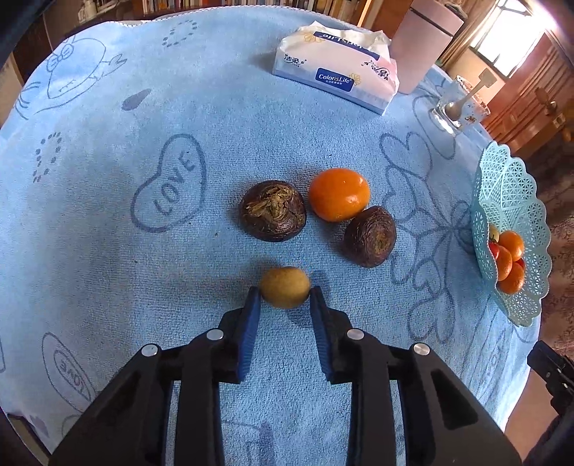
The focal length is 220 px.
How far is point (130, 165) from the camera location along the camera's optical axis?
0.449ft

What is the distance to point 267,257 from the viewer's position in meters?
0.139

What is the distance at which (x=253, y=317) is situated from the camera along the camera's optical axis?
0.323ft

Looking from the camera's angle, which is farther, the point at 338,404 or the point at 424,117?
the point at 424,117

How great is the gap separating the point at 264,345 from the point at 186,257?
0.241 ft

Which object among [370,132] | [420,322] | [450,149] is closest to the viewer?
[420,322]

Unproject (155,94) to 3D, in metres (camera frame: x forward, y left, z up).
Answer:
(0.159, 0.130, 0.143)

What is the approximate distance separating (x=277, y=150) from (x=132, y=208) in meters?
0.118

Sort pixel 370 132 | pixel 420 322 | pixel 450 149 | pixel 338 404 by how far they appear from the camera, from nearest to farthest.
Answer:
pixel 338 404 → pixel 420 322 → pixel 370 132 → pixel 450 149

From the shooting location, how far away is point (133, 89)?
0.158 m

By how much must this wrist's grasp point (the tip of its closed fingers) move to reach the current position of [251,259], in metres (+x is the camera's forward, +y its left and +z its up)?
(0.007, 0.021, 0.020)

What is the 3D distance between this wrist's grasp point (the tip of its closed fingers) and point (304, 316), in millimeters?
20

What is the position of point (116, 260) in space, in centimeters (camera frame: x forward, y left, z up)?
(11.9, 11.6, -1.7)

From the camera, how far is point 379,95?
0.172 m

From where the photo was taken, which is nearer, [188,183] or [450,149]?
[188,183]

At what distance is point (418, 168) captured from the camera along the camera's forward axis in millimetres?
182

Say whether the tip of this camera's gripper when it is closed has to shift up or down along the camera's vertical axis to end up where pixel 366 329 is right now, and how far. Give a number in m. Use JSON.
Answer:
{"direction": "down", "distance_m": 0.029}

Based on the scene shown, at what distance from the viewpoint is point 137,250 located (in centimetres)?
12.3

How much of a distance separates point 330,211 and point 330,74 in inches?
5.75

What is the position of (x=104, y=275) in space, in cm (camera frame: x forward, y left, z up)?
(11.4, 12.6, -2.7)

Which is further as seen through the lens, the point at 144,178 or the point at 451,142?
the point at 451,142

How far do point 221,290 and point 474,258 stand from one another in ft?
0.801

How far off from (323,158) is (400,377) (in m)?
0.156

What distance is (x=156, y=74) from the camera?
0.168 m

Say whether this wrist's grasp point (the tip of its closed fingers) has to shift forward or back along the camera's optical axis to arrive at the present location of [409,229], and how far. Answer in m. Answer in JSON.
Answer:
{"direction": "forward", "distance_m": 0.032}

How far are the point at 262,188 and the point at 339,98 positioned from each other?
0.146 metres

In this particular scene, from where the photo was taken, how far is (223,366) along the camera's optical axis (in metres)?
0.064
